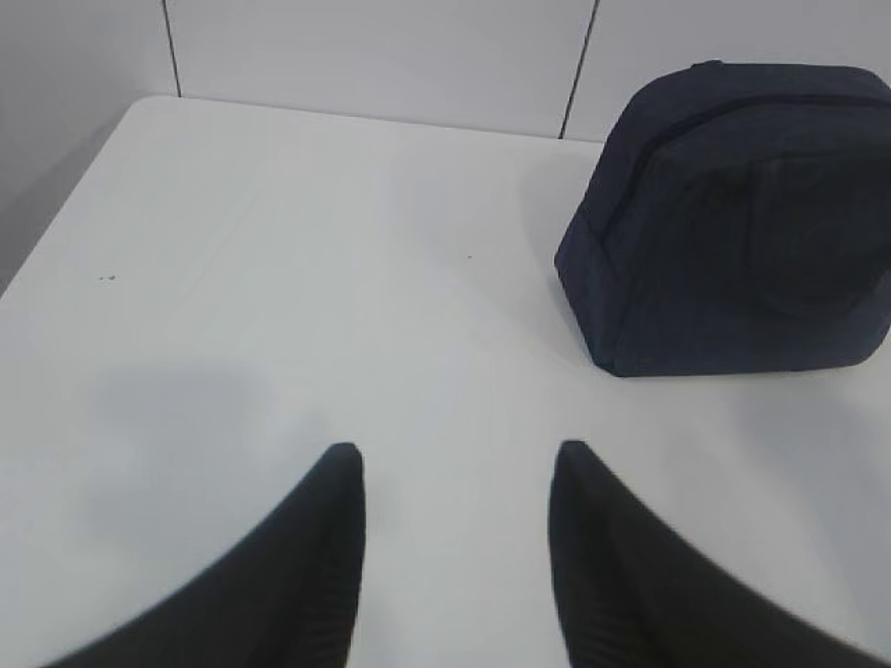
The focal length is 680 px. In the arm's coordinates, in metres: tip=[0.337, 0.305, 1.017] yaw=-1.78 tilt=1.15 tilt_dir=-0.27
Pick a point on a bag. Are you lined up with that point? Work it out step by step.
Bag: at (731, 224)
Going straight down, the gripper lands: below the picture
Gap right in the picture ≈ 0.164 m
Gap up in the picture ≈ 0.228 m
Picture right, in the arm's axes = (cos(yaw), sin(yaw)) = (cos(-1.78), sin(-1.78)) = (-0.208, -0.978)
Picture up, in the arm's axes = (-sin(yaw), cos(yaw)) = (0.978, -0.208)
Move = gap right × picture right + gap up × picture up = 0.164 × (-0.208, -0.978) + 0.228 × (0.978, -0.208) = (0.189, -0.208) m
Target = tip + move = (0.337, 0.305) + (0.189, -0.208) = (0.526, 0.097) m
Distance to move = √(0.189² + (-0.208)²) = 0.281 m
Lined up (within 0.02 m)? 0.281 ≥ 0.02, so no
